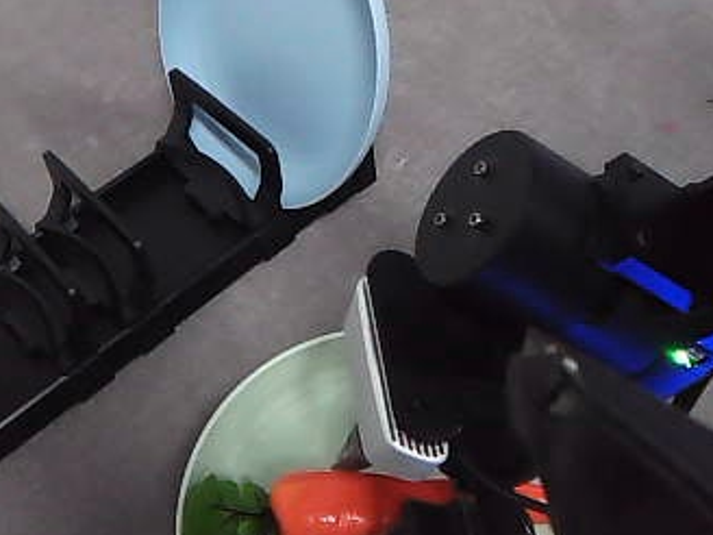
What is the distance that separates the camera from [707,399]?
544 mm

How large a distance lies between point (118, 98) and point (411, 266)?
0.390 meters

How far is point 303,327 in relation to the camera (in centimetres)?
58.7

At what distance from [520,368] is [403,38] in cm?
61.6

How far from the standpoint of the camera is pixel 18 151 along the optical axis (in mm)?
689

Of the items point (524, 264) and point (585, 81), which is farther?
point (585, 81)

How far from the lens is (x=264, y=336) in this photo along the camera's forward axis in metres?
0.585

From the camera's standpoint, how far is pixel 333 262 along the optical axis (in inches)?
24.14

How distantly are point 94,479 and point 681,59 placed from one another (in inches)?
18.43

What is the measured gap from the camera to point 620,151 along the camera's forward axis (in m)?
0.645

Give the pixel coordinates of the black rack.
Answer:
(85, 279)

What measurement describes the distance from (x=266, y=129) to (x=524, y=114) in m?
0.180

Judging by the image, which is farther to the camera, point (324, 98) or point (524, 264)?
point (324, 98)

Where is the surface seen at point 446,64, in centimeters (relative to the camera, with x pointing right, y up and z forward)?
(6.5, 14.5, 70.5)

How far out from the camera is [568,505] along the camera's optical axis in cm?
12.1

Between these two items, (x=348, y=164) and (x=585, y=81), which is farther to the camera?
(x=585, y=81)

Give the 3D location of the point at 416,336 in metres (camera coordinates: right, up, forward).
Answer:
(0.022, -0.026, 0.386)

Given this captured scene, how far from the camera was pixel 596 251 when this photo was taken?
339 mm
